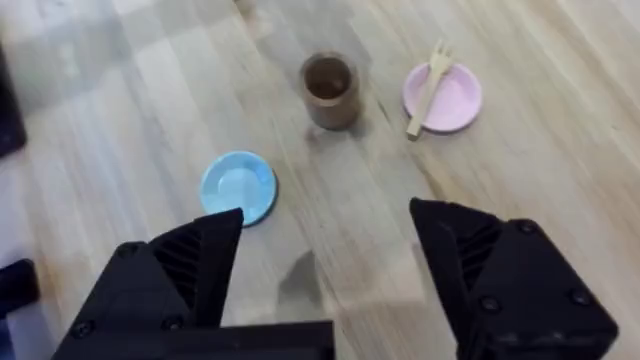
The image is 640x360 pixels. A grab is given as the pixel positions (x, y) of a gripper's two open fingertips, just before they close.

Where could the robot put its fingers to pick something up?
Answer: [[293, 100], [369, 86]]

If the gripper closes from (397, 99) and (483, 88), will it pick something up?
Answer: Yes

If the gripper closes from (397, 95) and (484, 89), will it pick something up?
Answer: Yes

